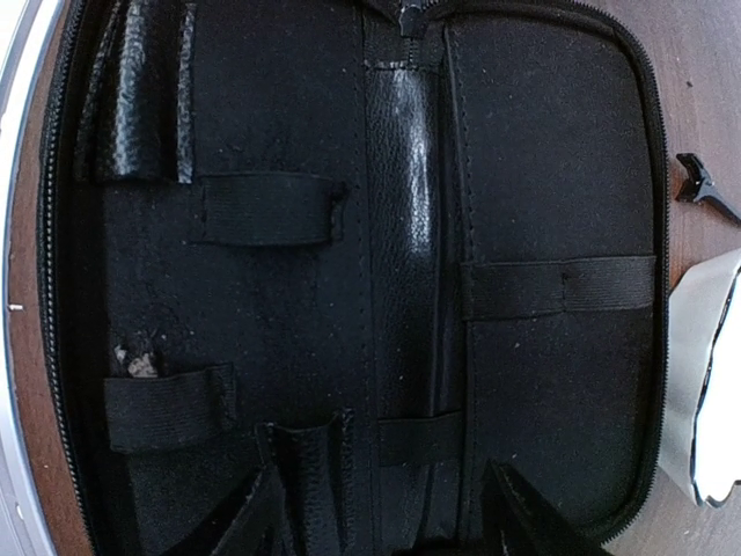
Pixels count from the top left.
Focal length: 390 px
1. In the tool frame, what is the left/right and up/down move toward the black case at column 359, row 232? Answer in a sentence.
Correction is 0.7cm left and 5.4cm up.
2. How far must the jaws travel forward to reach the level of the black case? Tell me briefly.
About 4.3cm along the axis.
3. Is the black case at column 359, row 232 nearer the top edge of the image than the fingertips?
Yes.
